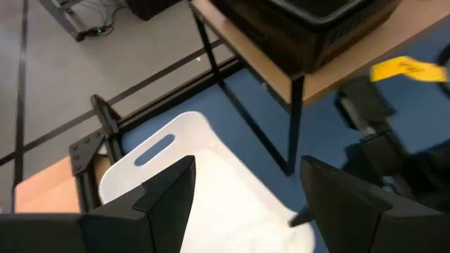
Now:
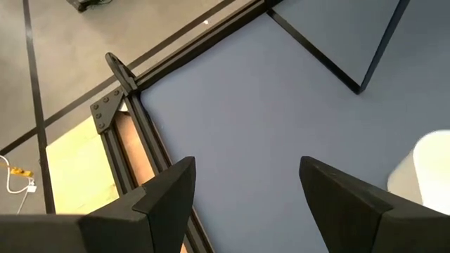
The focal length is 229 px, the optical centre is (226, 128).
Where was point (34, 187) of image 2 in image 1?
hidden
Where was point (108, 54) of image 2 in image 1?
[94, 96]
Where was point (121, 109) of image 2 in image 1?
[100, 151]
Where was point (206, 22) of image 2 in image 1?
[198, 58]
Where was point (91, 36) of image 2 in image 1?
[84, 65]
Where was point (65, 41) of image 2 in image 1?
[58, 68]
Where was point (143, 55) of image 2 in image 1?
[134, 86]
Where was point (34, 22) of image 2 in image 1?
[29, 47]
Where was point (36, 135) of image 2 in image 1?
[13, 160]
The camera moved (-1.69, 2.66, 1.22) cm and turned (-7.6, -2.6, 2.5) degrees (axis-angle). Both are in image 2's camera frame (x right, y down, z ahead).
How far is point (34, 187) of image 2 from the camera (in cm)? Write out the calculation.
Same point in image 1: hidden, so can't triangulate
Estimated depth ≈ 149.0 cm
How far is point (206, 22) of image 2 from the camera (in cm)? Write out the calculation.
Same point in image 1: (198, 58)
Lens distortion: small
Corrected for the turn = (198, 58) rotated by (7.6, 2.6, -2.5) degrees = (204, 25)
Parallax in y = 25 − 22 = 3 px, too small to triangulate
Estimated depth ≈ 165.0 cm
